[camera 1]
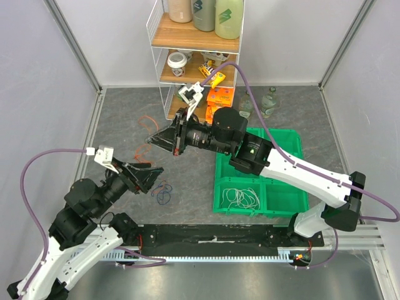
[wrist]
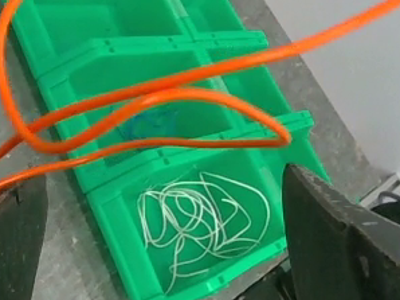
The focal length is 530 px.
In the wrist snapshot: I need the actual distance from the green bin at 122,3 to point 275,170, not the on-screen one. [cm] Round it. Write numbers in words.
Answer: twenty-nine centimetres
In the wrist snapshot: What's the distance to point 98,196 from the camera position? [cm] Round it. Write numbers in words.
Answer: forty-six centimetres
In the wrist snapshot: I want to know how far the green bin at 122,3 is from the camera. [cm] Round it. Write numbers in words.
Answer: sixty-three centimetres
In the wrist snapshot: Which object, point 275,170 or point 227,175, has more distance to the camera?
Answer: point 275,170
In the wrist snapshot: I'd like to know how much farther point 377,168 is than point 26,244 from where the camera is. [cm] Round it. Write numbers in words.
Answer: seventy-nine centimetres
